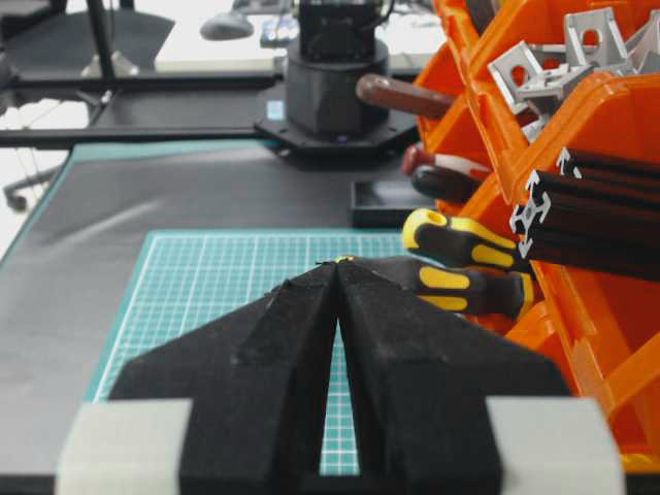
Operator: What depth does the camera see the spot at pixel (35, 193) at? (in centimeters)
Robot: 65.6 cm.
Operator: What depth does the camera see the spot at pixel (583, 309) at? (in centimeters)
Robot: 18.9 cm.
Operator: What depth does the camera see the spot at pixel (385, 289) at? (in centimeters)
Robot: 12.5 cm.
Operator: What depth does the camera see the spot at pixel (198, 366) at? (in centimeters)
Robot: 8.5 cm.
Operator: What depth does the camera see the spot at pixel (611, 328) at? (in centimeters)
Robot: 18.3 cm.
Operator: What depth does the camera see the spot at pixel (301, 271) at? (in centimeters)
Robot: 55.6 cm.
